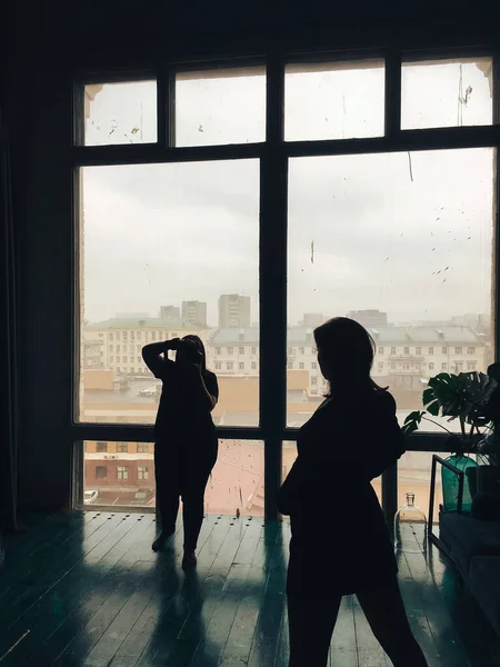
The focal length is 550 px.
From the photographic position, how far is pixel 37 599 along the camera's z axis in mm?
2957

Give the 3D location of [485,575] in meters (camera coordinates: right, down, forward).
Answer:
(1.07, 1.10, 2.53)

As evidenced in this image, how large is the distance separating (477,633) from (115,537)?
2369 mm

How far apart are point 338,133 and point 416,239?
3.33 ft

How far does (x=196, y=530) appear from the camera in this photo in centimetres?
344

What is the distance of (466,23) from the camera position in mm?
4047

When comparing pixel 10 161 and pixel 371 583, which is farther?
pixel 10 161

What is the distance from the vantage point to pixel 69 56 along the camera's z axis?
4.48m

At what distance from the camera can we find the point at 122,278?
4.54m

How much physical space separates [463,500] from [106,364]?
9.48ft

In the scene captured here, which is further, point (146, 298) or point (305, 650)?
point (146, 298)

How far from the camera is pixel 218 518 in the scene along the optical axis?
4262 millimetres

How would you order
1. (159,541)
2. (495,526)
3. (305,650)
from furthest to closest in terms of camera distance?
(159,541), (495,526), (305,650)

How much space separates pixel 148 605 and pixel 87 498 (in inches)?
74.1

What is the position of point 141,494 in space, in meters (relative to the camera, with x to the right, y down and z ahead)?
(-0.88, 1.30, 4.48)

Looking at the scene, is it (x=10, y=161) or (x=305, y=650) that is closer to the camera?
(x=305, y=650)

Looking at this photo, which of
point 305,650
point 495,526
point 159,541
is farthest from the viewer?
point 159,541

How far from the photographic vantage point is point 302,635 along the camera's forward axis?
1468mm

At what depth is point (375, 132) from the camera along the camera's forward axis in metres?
4.25

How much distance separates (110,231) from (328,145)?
187 centimetres

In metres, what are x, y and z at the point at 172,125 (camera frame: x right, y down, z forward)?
(-0.62, -1.68, 4.48)

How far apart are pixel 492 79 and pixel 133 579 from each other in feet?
13.9

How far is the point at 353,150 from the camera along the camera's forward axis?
4.25 m
